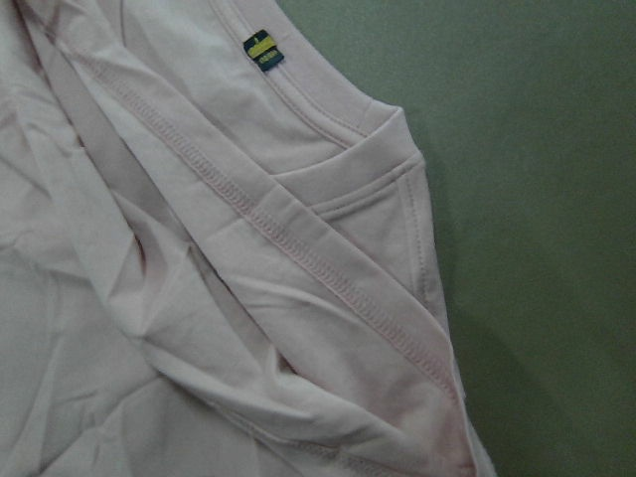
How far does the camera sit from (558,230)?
17.4 cm

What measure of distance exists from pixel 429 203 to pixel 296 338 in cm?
7.5

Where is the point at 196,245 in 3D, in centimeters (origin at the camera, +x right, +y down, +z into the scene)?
(-5.2, 0.4, 19.3)

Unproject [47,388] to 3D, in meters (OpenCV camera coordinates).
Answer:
(-0.117, 0.065, 0.197)

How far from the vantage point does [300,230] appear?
18.6cm

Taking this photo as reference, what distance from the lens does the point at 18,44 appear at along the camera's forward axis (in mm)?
214

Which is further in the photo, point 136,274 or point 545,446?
point 136,274

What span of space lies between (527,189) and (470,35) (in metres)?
0.066

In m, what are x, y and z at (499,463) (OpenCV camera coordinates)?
(0.067, 0.084, 0.170)

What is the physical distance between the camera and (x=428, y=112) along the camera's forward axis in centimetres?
18.5

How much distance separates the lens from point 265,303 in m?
0.185

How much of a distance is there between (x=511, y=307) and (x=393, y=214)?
5.7cm

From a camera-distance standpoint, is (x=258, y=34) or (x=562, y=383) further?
(x=258, y=34)

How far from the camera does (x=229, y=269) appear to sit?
0.618 feet

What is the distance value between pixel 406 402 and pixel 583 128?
12.5 cm

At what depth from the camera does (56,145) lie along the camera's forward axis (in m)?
0.205

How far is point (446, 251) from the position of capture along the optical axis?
179 mm

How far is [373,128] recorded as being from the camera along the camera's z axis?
0.610 feet

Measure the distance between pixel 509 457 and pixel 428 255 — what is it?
80mm

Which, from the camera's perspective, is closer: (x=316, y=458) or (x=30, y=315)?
(x=316, y=458)
